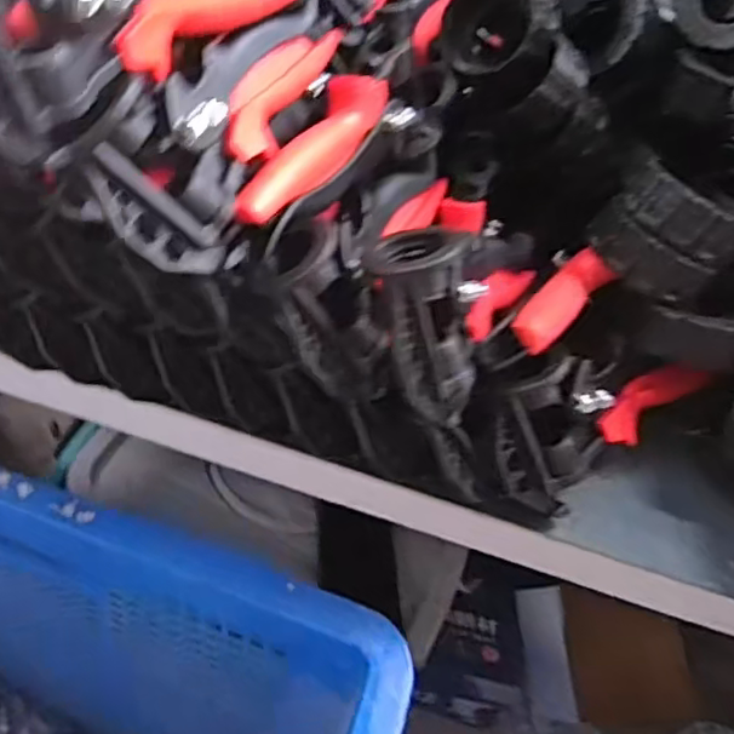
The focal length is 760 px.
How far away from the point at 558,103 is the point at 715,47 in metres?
0.111

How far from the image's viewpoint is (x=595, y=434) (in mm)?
457

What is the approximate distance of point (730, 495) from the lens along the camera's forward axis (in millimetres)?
482

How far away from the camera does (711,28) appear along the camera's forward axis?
48.7cm

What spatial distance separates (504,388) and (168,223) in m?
0.199

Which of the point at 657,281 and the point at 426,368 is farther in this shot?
the point at 657,281

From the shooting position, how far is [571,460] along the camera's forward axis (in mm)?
442

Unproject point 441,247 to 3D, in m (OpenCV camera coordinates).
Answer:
(0.030, -0.055, 0.339)

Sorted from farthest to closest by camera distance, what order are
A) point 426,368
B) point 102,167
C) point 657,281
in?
point 657,281 > point 426,368 > point 102,167

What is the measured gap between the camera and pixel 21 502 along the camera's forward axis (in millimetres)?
489

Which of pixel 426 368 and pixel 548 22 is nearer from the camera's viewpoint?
pixel 426 368

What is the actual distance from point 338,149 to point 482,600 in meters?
0.694

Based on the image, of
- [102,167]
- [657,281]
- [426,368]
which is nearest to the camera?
[102,167]

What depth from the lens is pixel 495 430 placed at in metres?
0.415

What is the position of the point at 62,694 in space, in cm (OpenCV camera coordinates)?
(-31.0, 32.1, 77.4)

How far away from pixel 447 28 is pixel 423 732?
79.7 centimetres

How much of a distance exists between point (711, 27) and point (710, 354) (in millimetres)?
205

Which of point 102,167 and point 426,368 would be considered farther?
point 426,368

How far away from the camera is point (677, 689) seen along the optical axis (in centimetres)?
90.2

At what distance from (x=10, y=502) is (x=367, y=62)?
0.360m

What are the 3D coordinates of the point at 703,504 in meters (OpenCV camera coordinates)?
(0.181, 0.070, 0.479)

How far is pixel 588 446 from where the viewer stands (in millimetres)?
456

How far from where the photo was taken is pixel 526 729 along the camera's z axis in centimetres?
92.9
